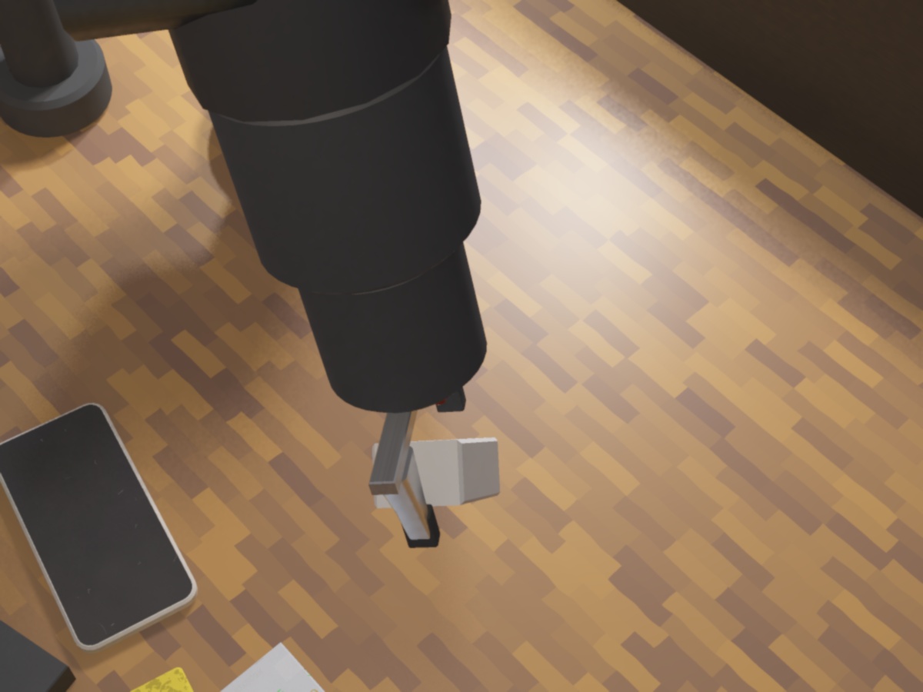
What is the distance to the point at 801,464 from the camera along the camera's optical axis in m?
0.840

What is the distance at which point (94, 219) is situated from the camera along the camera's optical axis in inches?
36.76

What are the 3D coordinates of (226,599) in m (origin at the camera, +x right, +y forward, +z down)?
(-0.131, 0.788, 0.141)

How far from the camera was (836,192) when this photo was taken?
37.58 inches

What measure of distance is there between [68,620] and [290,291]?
0.251m

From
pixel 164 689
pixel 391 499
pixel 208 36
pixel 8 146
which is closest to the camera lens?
pixel 208 36

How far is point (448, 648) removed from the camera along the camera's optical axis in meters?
0.774

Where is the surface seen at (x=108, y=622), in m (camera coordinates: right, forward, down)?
(-0.192, 0.771, 0.151)

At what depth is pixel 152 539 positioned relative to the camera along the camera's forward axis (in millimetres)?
798

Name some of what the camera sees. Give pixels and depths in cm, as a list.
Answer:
- block (454, 470): 49.0 cm

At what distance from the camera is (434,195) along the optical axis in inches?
16.42

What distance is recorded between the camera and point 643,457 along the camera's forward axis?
0.841 meters

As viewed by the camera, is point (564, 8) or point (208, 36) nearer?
point (208, 36)

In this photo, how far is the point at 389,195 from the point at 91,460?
47.4cm

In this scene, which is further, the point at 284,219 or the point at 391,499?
the point at 391,499

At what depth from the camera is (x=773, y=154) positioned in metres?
0.972

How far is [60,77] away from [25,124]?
4.1 centimetres

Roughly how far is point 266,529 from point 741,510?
0.275m
